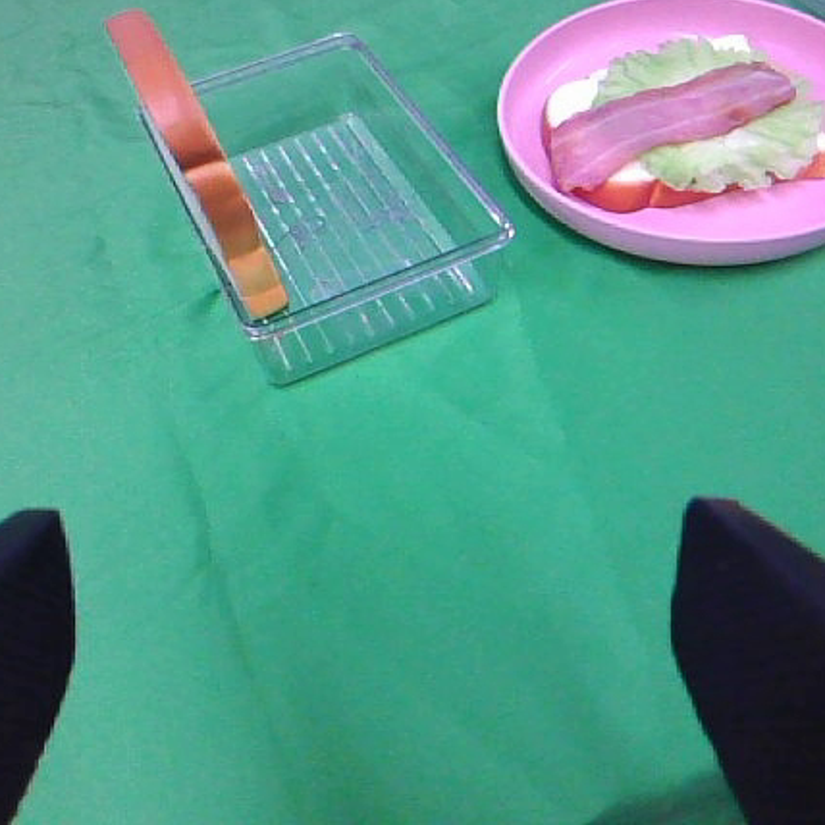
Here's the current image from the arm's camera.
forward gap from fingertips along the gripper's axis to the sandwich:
15.1 in
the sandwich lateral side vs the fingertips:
Right
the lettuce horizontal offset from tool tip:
Right: 8.2 in
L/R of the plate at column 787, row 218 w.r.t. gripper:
Right
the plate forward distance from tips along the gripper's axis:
14.4 in
